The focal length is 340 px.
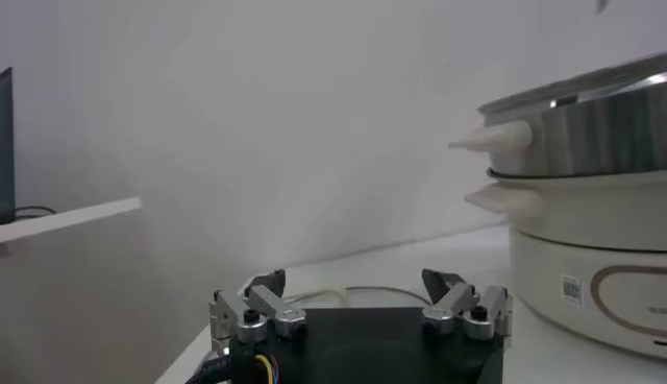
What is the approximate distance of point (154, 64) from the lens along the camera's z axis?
70.7cm

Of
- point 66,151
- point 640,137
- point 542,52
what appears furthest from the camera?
point 66,151

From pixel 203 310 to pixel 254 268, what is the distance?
0.537 ft

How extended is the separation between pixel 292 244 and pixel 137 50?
1.700 ft

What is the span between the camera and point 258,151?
28.18 inches

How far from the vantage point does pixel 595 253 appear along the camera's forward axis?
26.6 centimetres

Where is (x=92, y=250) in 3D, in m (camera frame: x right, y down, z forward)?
(-0.568, 0.129, 0.787)

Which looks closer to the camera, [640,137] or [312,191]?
[640,137]

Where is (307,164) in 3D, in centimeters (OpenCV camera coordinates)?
(-6.0, -6.4, 71.0)

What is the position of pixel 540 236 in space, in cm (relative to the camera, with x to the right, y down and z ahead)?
(18.5, 3.7, 30.8)

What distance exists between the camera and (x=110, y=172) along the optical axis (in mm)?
752

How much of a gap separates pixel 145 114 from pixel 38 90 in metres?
0.250

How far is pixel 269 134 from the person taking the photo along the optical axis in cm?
70.8

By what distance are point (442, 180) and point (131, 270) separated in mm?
723

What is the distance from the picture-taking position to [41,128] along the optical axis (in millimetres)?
751

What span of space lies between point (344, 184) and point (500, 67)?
37.4 cm

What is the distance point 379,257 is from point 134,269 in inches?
22.19

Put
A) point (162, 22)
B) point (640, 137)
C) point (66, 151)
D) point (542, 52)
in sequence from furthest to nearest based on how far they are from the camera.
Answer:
point (66, 151), point (162, 22), point (542, 52), point (640, 137)

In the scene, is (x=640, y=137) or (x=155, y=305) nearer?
(x=640, y=137)

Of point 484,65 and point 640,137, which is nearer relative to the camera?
point 640,137

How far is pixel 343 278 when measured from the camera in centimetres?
59.7

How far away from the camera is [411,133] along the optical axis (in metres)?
0.682

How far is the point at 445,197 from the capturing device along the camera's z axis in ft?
2.280
